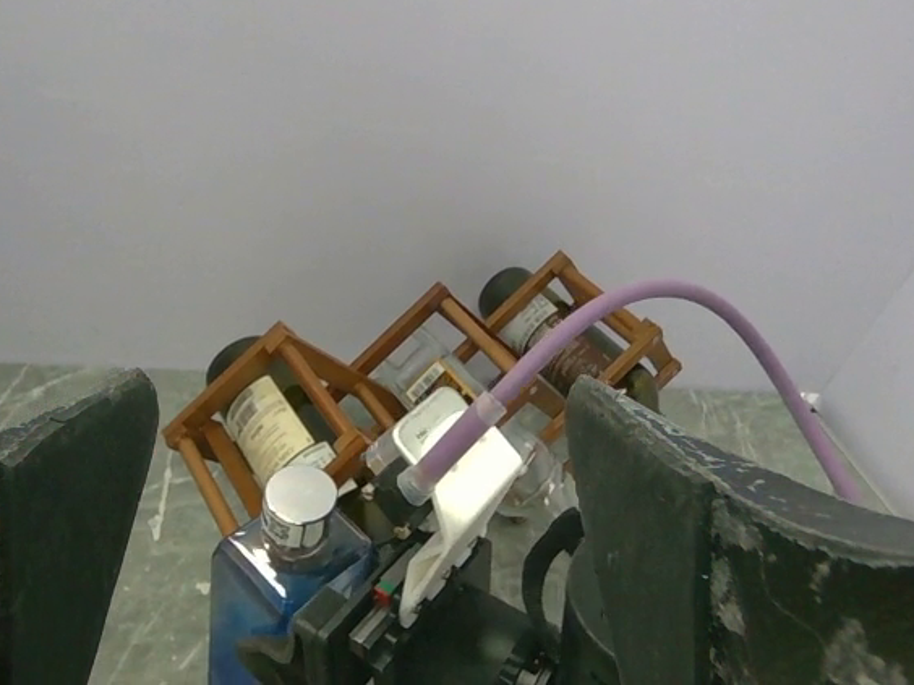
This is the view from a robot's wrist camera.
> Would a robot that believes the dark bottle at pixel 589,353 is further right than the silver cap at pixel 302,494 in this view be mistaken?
No.
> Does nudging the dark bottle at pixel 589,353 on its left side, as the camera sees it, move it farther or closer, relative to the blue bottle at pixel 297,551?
Farther.
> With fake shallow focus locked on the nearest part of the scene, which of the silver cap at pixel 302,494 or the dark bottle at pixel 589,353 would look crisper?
The silver cap.
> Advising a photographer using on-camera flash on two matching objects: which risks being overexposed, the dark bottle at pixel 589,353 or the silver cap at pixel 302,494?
The silver cap.
